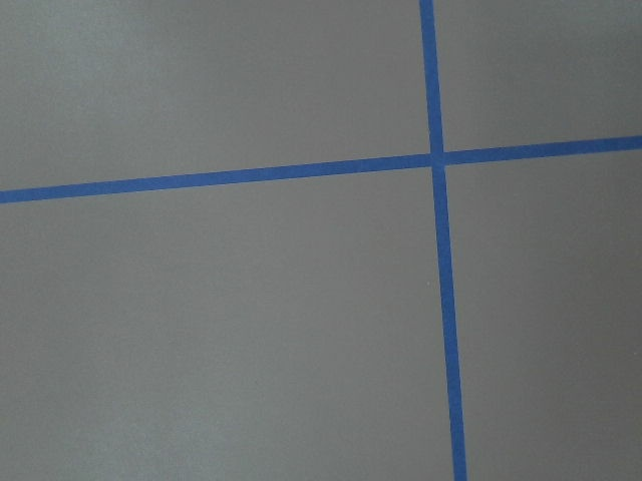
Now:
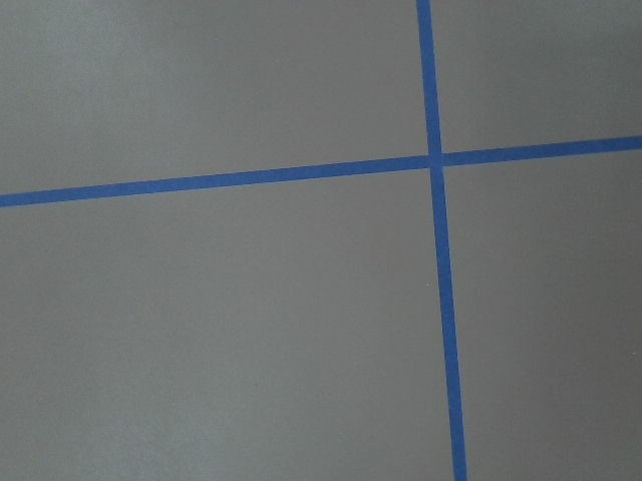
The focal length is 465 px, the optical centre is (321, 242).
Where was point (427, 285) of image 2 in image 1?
[428, 283]
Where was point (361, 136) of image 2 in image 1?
[363, 134]
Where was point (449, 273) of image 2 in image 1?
[451, 271]
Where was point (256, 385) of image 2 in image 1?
[256, 383]
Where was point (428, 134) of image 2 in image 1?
[430, 133]
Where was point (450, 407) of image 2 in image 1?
[451, 406]
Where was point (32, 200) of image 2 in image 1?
[32, 197]
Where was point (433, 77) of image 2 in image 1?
[436, 76]
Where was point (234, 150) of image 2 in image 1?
[235, 148]
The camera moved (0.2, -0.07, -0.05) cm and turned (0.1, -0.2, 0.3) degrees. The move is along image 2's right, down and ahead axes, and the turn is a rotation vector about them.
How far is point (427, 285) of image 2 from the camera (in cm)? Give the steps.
Match in image 1: (428, 283)
Lens distortion: small
With the camera's turn undone = (428, 283) rotated by (-0.1, 0.2, -0.3) degrees = (430, 283)
Disparity in x = 430 - 427 = 3 px, too small to triangulate
Depth: about 35.7 cm
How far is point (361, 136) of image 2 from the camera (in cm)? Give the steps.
Match in image 1: (363, 134)
Lens distortion: small
With the camera's turn undone = (363, 134) rotated by (-0.1, 0.2, -0.3) degrees = (364, 135)
Disparity in x = 364 - 361 = 3 px, too small to triangulate
Depth: about 35.7 cm
